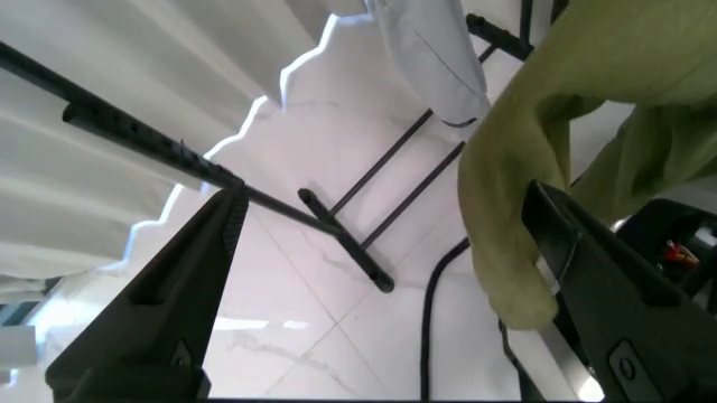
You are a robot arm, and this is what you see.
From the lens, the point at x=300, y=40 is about 48 inches away.
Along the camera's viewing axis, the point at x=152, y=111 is 43 inches out.
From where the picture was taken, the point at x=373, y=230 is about 41 inches away.
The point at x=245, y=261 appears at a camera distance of 46 inches.
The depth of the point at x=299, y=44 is 49 inches.
